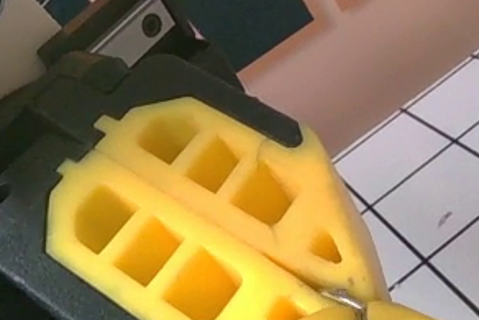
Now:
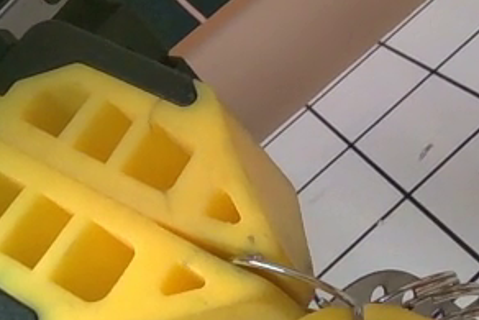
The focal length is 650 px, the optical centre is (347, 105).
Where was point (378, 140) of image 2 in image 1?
[397, 204]
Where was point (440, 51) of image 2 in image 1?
[462, 122]
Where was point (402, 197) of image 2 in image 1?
[420, 262]
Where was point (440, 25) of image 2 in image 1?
[462, 96]
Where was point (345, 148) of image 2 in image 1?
[363, 210]
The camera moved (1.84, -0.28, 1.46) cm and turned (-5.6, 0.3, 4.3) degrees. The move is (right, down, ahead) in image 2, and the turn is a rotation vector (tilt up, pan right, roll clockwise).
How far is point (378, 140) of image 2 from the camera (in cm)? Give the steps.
Match in image 1: (397, 204)
Lens distortion: small
Corrected for the turn = (397, 204) rotated by (5.6, -0.3, -4.3) degrees = (398, 136)
Disparity in x = 398 − 378 = 20 px
Pixels from centre = 398 − 347 = 51 px
Depth = (focal length × move right − pixels from centre × move ahead) / disparity = (650 × 1.84 − 51 × 1.46) / 20 = (1196 − 74.46) / 20 = 1121.54 / 20 = 56.1 cm
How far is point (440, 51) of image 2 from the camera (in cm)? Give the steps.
Match in image 1: (462, 122)
Lens distortion: small
Corrected for the turn = (462, 122) rotated by (5.6, -0.3, -4.3) degrees = (457, 50)
Disparity in x = 457 − 440 = 17 px
Pixels from centre = 457 − 347 = 110 px
Depth = (focal length × move right − pixels from centre × move ahead) / disparity = (650 × 1.84 − 110 × 1.46) / 17 = (1196 − 160.6) / 17 = 1035.4 / 17 = 60.9 cm
